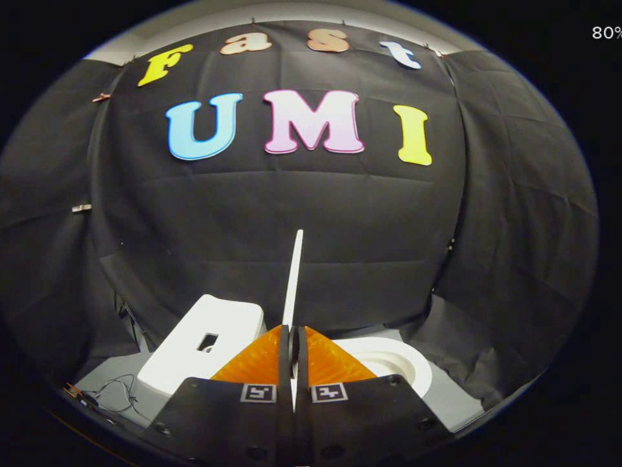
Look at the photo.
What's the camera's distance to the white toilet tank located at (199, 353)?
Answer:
Approximately 0.319 m
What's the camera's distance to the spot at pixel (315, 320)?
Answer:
Approximately 0.995 m
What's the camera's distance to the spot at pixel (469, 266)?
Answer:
Approximately 0.801 m
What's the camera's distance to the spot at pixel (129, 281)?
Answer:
Approximately 0.813 m
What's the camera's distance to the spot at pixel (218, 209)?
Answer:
Approximately 0.776 m
